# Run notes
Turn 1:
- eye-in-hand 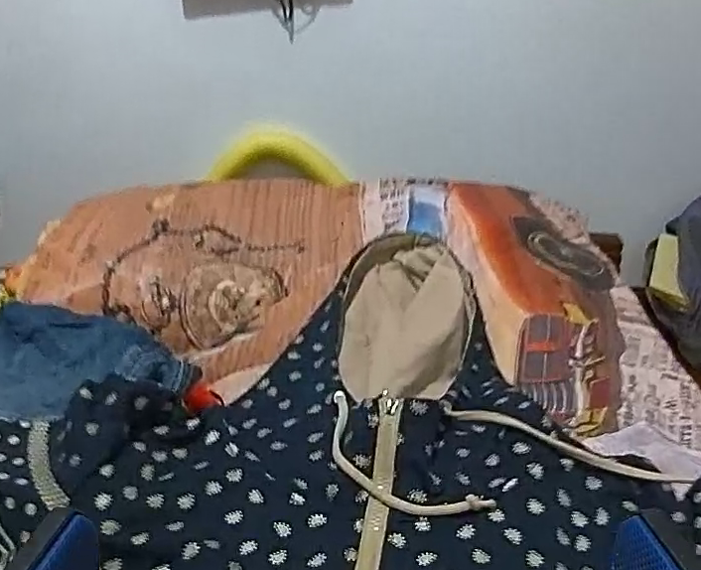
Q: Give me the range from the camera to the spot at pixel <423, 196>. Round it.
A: 81 cm, roughly.
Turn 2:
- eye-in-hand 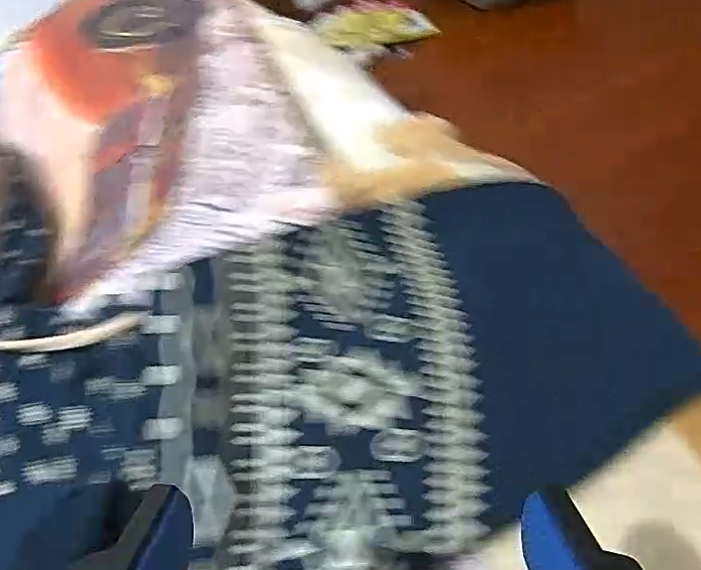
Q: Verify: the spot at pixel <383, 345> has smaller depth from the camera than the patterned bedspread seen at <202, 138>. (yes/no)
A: yes
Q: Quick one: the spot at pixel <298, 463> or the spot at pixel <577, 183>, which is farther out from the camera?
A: The spot at pixel <577, 183> is the more distant one.
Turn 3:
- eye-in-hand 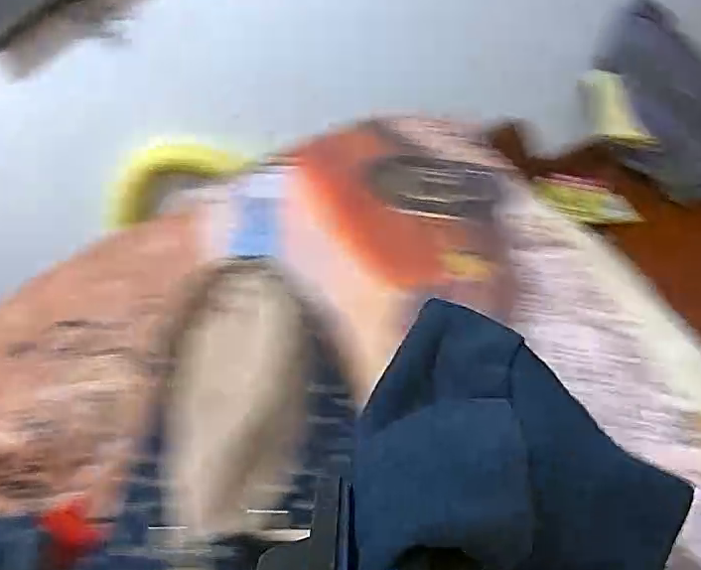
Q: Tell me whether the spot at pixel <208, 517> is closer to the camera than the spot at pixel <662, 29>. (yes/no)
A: yes
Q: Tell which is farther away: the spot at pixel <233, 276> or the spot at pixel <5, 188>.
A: The spot at pixel <5, 188>, by depth.
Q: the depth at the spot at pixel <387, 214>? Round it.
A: 62 cm.
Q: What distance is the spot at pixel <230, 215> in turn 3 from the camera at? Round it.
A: Depth: 70 cm.
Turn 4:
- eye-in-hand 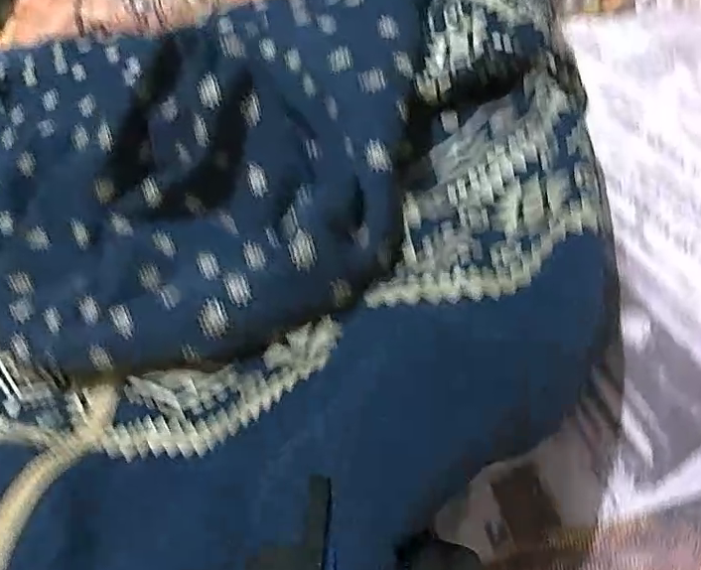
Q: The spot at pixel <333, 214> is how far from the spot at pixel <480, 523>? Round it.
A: Best guess: 13 cm.
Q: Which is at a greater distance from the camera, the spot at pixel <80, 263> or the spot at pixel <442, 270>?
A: It would be the spot at pixel <80, 263>.
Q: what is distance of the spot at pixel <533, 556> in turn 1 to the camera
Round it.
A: About 33 cm.
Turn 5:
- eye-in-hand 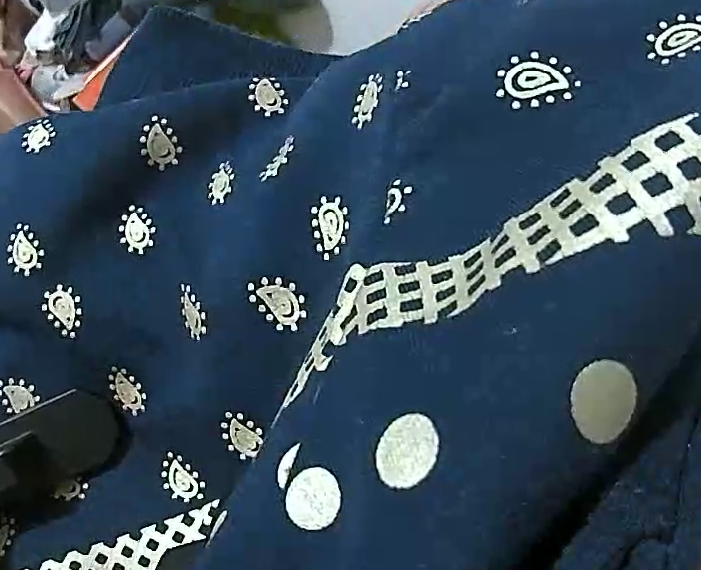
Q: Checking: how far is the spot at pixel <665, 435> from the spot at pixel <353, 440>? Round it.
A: Looks like 4 cm.
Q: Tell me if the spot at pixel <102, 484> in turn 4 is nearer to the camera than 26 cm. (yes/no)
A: yes
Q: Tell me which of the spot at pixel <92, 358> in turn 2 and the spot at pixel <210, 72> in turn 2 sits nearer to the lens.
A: The spot at pixel <92, 358> in turn 2, I think.
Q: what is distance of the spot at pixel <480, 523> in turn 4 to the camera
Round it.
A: 17 cm.
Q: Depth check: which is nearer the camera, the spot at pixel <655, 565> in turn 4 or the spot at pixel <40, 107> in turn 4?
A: The spot at pixel <655, 565> in turn 4 is nearer.
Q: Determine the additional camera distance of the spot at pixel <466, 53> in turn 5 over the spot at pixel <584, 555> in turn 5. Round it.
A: Estimated 3 cm.
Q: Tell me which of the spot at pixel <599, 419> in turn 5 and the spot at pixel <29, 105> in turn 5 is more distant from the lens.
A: It's the spot at pixel <29, 105> in turn 5.
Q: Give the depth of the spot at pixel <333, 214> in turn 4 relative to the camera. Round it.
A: 24 cm or so.
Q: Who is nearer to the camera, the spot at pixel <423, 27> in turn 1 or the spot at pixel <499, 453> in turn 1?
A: The spot at pixel <499, 453> in turn 1 is closer to the camera.
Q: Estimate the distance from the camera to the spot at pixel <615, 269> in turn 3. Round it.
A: Looks like 49 cm.
